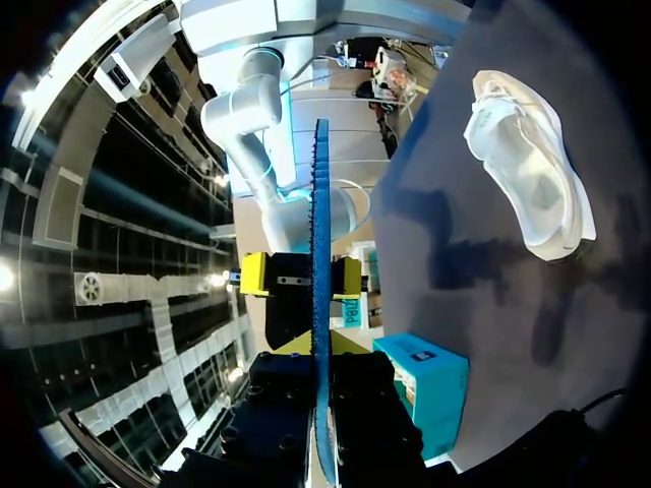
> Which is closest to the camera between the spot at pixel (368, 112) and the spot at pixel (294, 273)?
the spot at pixel (294, 273)
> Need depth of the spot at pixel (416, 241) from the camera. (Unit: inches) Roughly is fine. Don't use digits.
twenty-four inches
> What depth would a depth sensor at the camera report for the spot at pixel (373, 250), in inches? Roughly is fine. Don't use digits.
seventy-three inches
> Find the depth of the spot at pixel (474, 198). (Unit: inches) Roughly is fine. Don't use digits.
thirteen inches
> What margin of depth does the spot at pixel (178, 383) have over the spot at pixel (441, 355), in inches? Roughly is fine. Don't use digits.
one hundred one inches
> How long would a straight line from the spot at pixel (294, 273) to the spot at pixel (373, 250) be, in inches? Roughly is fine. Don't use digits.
sixty-seven inches
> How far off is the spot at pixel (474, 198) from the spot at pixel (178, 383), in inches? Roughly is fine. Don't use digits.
one hundred ninety-nine inches
